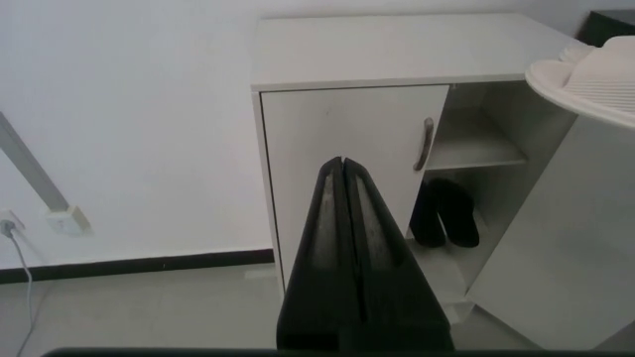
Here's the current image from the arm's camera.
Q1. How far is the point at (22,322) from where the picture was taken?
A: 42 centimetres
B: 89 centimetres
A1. B: 89 centimetres

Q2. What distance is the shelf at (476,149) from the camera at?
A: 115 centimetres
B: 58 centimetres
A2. B: 58 centimetres

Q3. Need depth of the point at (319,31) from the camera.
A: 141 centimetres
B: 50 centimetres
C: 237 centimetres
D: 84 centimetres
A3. B: 50 centimetres

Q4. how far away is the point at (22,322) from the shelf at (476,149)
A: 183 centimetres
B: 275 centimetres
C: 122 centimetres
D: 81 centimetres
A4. C: 122 centimetres

